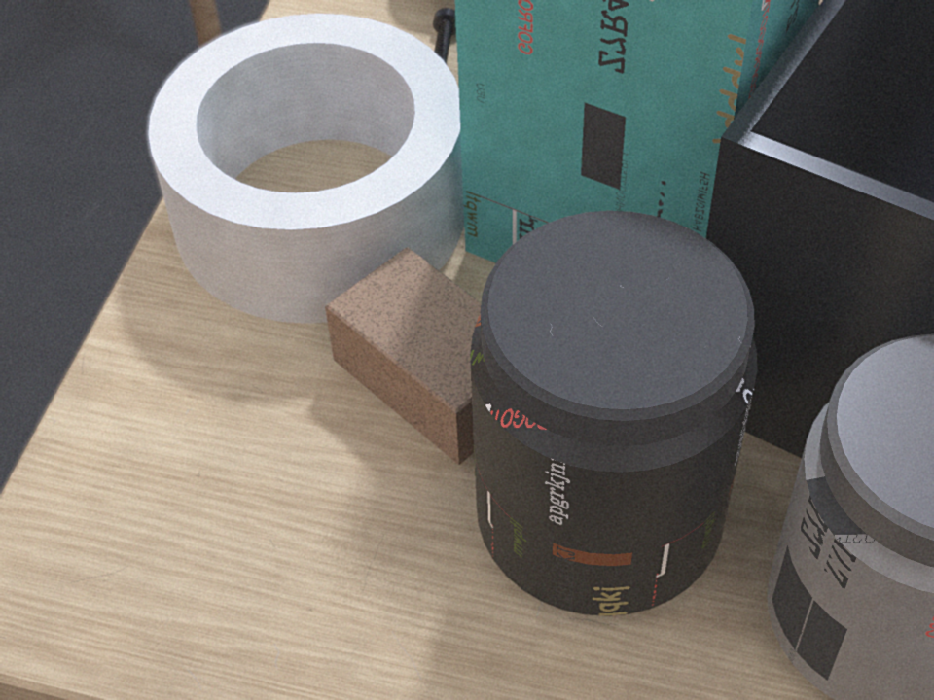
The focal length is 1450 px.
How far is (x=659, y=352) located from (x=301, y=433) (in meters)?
0.155

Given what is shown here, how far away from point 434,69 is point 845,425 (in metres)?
0.223

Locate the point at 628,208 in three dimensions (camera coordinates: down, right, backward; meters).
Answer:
(-0.045, 0.051, -0.462)

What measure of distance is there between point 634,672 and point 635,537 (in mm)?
53

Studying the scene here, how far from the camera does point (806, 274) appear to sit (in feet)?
1.325

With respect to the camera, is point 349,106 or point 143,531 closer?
point 143,531

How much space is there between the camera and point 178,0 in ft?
6.051

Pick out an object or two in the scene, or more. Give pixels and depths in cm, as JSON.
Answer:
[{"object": "jar", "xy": [609, 408], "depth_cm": 35.2}]

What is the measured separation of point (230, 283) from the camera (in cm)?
49.9

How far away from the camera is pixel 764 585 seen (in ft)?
1.432

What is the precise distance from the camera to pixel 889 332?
15.80 inches

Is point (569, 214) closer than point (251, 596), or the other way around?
point (251, 596)

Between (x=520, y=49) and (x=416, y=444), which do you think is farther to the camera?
(x=416, y=444)

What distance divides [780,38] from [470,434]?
6.03 inches

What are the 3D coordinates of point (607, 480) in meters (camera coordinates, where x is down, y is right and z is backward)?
(0.033, 0.036, -0.368)

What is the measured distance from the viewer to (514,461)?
381mm

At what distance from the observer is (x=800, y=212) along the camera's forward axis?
38.8cm

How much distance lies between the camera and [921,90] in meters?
0.565
